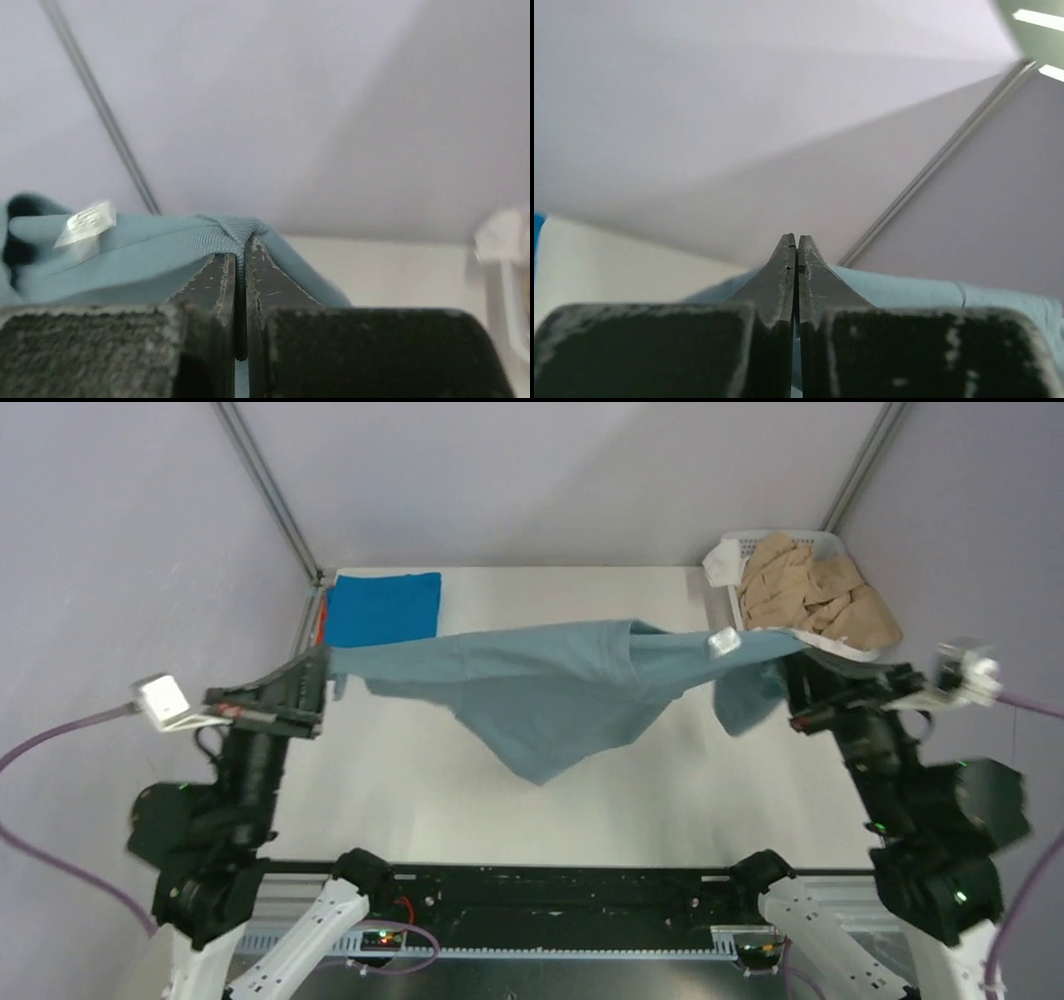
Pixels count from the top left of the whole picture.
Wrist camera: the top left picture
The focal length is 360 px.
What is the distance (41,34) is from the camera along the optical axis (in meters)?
0.874

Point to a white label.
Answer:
(86, 222)

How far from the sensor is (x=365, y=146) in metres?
0.774

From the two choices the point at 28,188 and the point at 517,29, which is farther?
the point at 28,188

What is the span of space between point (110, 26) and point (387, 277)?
870 mm

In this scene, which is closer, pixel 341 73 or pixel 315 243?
pixel 341 73

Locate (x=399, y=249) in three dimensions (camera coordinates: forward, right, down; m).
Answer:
(0.816, 0.300, 0.114)

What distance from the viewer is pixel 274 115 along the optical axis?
816 mm

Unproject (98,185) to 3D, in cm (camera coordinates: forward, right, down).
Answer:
(101.7, -49.2, -4.0)

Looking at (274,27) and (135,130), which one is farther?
(135,130)

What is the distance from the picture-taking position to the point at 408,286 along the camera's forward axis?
0.722 m

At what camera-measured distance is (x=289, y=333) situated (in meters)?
0.035

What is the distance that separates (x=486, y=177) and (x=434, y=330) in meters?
0.796

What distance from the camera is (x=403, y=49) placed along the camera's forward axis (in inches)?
25.29

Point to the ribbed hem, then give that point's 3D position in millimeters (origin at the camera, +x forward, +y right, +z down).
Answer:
(218, 238), at (132, -17, 15)

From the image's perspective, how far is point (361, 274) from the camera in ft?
2.573

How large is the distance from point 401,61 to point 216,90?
405 mm

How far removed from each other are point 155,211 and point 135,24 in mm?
590

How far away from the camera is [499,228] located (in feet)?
2.134
